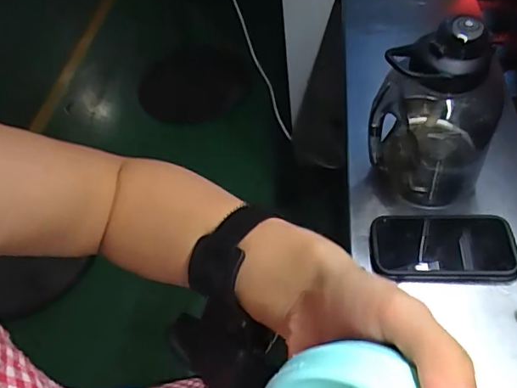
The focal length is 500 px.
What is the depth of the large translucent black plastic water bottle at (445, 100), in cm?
55.9
